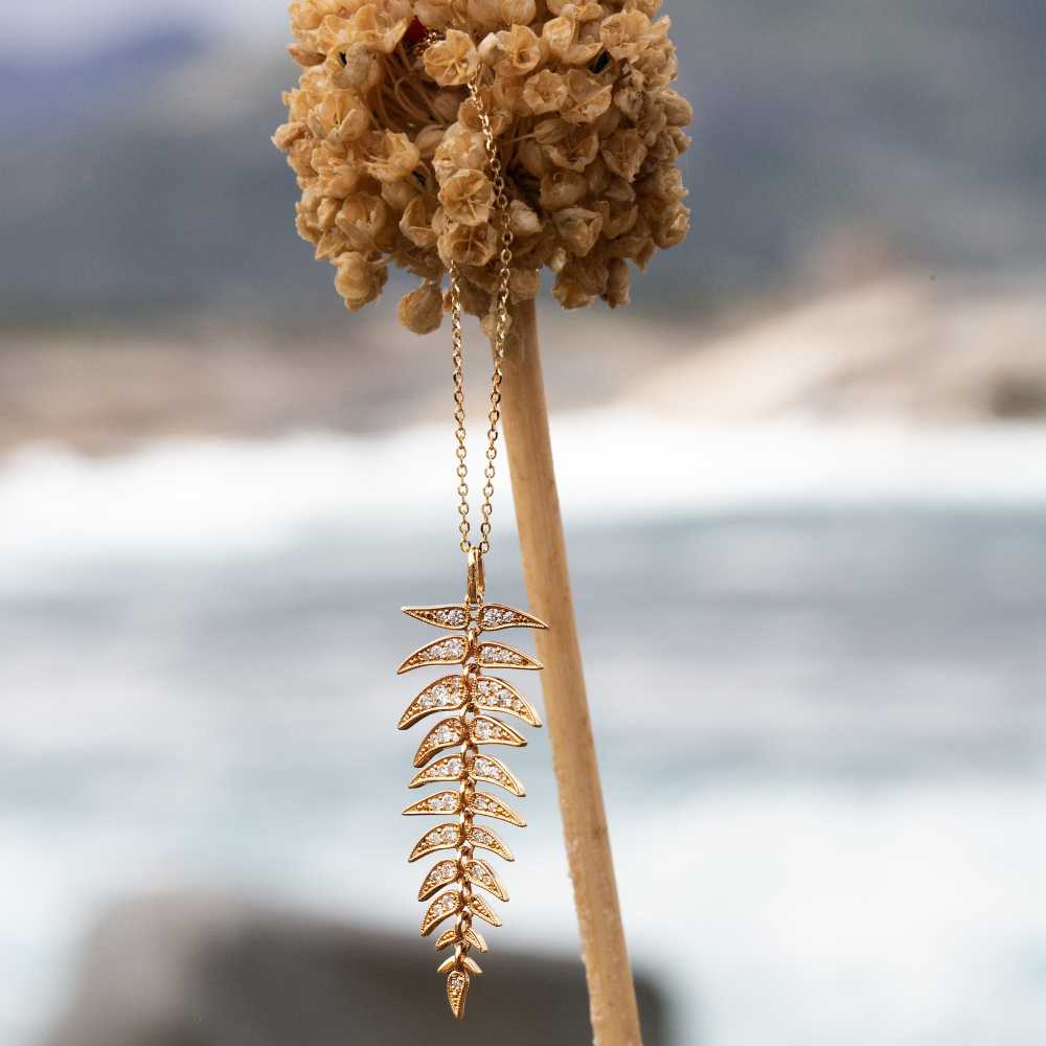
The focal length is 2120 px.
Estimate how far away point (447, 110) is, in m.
0.20
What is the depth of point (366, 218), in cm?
20.0
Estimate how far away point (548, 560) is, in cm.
20.7
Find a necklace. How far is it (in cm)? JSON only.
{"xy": [472, 671], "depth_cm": 20.1}
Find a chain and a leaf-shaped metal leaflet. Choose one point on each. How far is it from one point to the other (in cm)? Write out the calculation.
Chain: pixel (496, 340), depth ~ 19.9 cm
Leaf-shaped metal leaflet: pixel (440, 615), depth ~ 20.0 cm
Gap in the image plane ~ 2.6 cm
Depth gap = 20.0 - 19.9 = 0.1 cm
Straight-line distance = sqrt(gap in the image plane**2 + depth gap**2) = sqrt(2.6**2 + 0.1**2) = 2.6 cm
